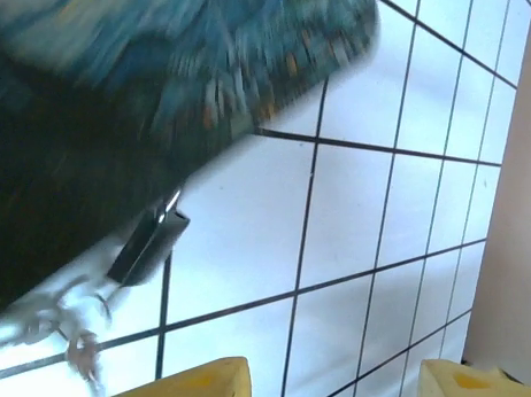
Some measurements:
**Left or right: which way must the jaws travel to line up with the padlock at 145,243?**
From the hand's current position, the padlock at 145,243 is to the left.

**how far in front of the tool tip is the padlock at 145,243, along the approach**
Projected onto the approach axis, the distance from the fingertips to the padlock at 145,243 comes to 10.1 cm.

